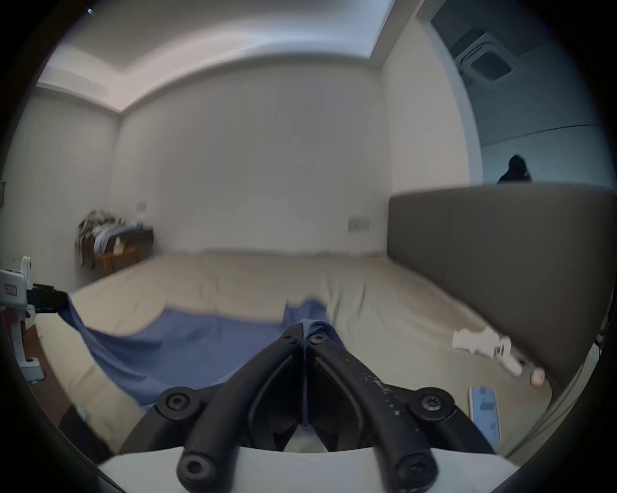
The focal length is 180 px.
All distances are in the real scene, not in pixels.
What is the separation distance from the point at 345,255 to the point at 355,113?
1222 millimetres

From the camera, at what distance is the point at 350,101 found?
1222 millimetres

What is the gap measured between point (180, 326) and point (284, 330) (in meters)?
0.35

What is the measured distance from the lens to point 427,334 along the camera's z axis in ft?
1.46

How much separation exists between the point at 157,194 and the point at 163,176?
0.630 feet

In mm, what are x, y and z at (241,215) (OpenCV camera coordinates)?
(-547, -262, 1413)

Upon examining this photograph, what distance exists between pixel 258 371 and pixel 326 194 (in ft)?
4.62

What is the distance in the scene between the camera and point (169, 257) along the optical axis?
4.129 ft

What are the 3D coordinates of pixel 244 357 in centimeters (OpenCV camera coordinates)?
(-16.1, 27.6, 38.4)

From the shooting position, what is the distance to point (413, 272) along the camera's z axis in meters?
1.00

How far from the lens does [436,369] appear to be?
304 millimetres

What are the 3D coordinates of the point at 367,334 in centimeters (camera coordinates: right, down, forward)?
(17.8, 26.2, 49.1)

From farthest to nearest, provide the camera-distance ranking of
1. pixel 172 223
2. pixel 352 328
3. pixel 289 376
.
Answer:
pixel 172 223, pixel 352 328, pixel 289 376

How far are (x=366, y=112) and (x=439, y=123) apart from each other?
76.9cm

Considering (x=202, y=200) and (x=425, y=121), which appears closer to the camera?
(x=425, y=121)

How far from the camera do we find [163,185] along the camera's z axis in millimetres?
1338

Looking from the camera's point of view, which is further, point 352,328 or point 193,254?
point 193,254

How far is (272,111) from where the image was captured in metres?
1.24

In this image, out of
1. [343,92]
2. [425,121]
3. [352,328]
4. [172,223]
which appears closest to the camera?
[352,328]

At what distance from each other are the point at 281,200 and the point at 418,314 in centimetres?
119.9

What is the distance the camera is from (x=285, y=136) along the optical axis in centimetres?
128.8

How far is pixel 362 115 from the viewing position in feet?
4.09

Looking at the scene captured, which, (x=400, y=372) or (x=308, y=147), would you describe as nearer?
(x=400, y=372)
